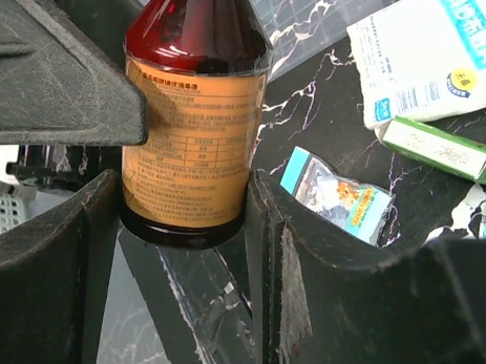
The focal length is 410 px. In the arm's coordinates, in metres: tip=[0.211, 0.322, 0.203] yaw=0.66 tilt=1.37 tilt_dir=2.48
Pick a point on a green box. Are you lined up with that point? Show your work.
Green box: pixel (468, 158)
Going straight down, the gripper lands at: (184, 177)
Gap right in the picture: about 0.050 m
Gap up in the picture: about 0.025 m
Picture right, in the arm's axes = (cos(yaw), sin(yaw)) = (cos(0.66), sin(0.66)) = (0.790, 0.613)
Picture up, in the arm's axes = (-sin(yaw), cos(yaw)) = (-0.613, 0.790)
Move = gap right * picture right + gap up * picture up = 0.050 * (0.790, 0.613) + 0.025 * (-0.613, 0.790) = (0.024, 0.050) m
New position = tip + move = (0.211, 0.322) + (0.024, 0.050) = (0.235, 0.372) m
Length of the move = sqrt(0.024^2 + 0.050^2) = 0.055 m
Lined up (within 0.02 m)? 0.055 >= 0.02, so no
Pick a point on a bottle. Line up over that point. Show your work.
Bottle: pixel (197, 47)
Going straight down, the gripper lands at: (184, 177)
Gap right in the picture: about 0.045 m
Gap up in the picture: about 0.019 m
Picture right, in the arm's axes = (cos(yaw), sin(yaw)) = (cos(0.66), sin(0.66)) = (0.790, 0.613)
Picture up, in the arm's axes = (-sin(yaw), cos(yaw)) = (-0.613, 0.790)
Move = gap right * picture right + gap up * picture up = 0.045 * (0.790, 0.613) + 0.019 * (-0.613, 0.790) = (0.024, 0.043) m
New position = tip + move = (0.211, 0.322) + (0.024, 0.043) = (0.235, 0.365) m
Length of the move = sqrt(0.024^2 + 0.043^2) = 0.049 m
Lined up already (within 0.02 m)? 0.049 >= 0.02, so no
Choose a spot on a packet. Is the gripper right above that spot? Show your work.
Packet: pixel (356, 206)
Going straight down, the gripper lands at: (184, 177)
Gap right in the picture: about -0.029 m (as if seen from straight overhead; perspective puts the point's pixel right of the landing spot)
Gap up in the picture: about 0.015 m (as if seen from straight overhead; perspective puts the point's pixel below the landing spot)
Picture right, in the arm's axes = (cos(yaw), sin(yaw)) = (cos(0.66), sin(0.66)) = (0.790, 0.613)
Picture up, in the arm's axes = (-sin(yaw), cos(yaw)) = (-0.613, 0.790)
Move = gap right * picture right + gap up * picture up = -0.029 * (0.790, 0.613) + 0.015 * (-0.613, 0.790) = (-0.032, -0.006) m
New position = tip + move = (0.211, 0.322) + (-0.032, -0.006) = (0.179, 0.316) m
Length of the move = sqrt((-0.032)^2 + (-0.006)^2) = 0.033 m
Lined up (within 0.02 m)? 0.033 >= 0.02, so no
